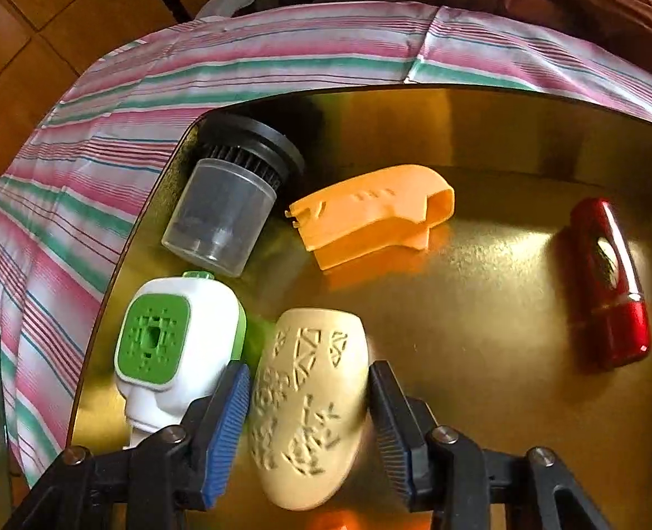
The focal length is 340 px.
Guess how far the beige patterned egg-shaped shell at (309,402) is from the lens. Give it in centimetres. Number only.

10.1

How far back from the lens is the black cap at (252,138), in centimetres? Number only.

14.1

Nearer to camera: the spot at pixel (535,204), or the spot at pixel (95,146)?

spot at pixel (535,204)

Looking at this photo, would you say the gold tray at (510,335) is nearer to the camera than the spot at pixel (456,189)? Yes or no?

yes

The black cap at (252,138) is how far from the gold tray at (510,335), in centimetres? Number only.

13.8

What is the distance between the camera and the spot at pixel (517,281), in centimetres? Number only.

13.2

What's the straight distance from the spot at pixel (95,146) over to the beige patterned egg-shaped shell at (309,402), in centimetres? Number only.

37.4

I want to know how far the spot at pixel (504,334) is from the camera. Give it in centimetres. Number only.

12.6

